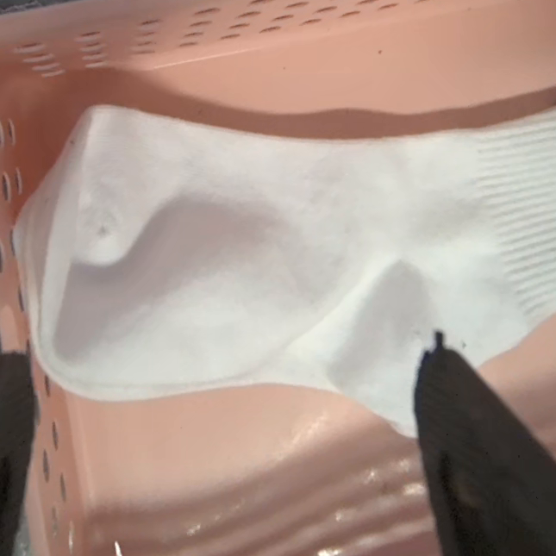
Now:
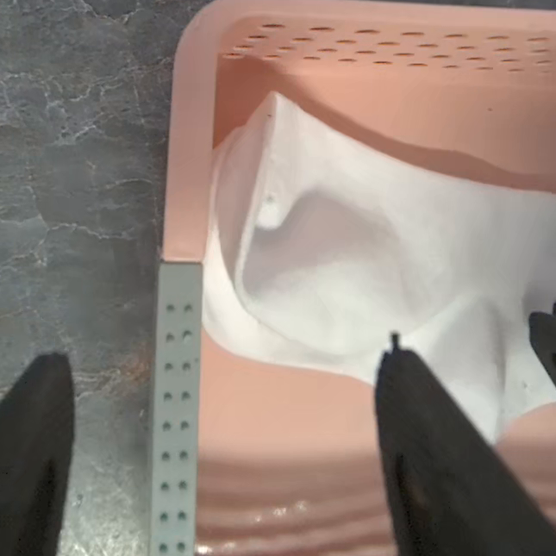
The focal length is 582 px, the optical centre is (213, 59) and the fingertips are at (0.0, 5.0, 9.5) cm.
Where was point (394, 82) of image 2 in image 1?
[260, 50]
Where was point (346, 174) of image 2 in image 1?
[216, 168]
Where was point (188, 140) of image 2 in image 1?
out of view
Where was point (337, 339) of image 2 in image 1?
[213, 364]
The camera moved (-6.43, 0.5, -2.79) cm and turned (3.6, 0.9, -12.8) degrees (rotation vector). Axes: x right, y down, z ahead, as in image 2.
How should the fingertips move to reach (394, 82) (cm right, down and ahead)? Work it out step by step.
In image 1: (260, 50)
Lens distortion: small
Corrected for the turn = (260, 50) rotated by (-3.6, -0.9, 12.8) degrees = (248, 96)
Parallax in x = 248 − 394 = -146 px
Pixels from centre = 248 − 213 = 35 px
Depth = (focal length × move right − pixels from centre × move ahead) ÷ parallax = (582 × (-6.43) − 35 × (-2.79)) ÷ (-146) = (-3742.26 − (-97.65)) ÷ (-146) = -3644.61 ÷ (-146) = 25.0 cm
Right of the camera = (x − centre x) × depth ÷ focal length = (394 − 213) × 25.0 ÷ 582 = 7.8 cm
Down from the camera = (y − centre y) × depth ÷ focal length = (82 − 59) × 25.0 ÷ 582 = 1.0 cm
Offset = (right, down, depth) − fingertips = (7.8, 1.0, 25.0) − (0.0, 5.0, 9.5) = (7.8, -4.0, 15.5) cm
If I closed now, would that point be between the fingertips? no
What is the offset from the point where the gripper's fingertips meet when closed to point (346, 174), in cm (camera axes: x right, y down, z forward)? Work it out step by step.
In image 1: (216, 168)
Lens distortion: small
Corrected for the turn = (216, 168) rotated by (-3.6, -0.9, 12.8) degrees = (178, 203)
Parallax in x = 178 − 346 = -168 px
Pixels from centre = 178 − 213 = -35 px
Depth = (focal length × move right − pixels from centre × move ahead) ÷ parallax = (582 × (-6.43) − (-35) × (-2.79)) ÷ (-168) = (-3742.26 − 97.65) ÷ (-168) = -3839.91 ÷ (-168) = 22.9 cm
Right of the camera ≈ 5.2 cm
Down from the camera ≈ 4.2 cm
Offset = (right, down, depth) − fingertips = (5.2, 4.2, 22.9) − (0.0, 5.0, 9.5) = (5.2, -0.8, 13.4) cm
If I closed now, would that point be between the fingertips? no
